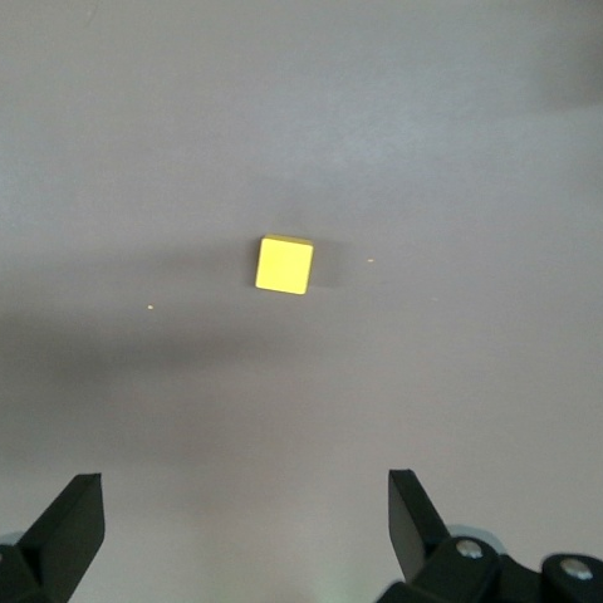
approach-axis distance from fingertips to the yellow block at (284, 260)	31.7 centimetres
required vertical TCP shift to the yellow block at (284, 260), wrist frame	Up: 6.5 centimetres
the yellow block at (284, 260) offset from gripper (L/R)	Right: 2.0 centimetres
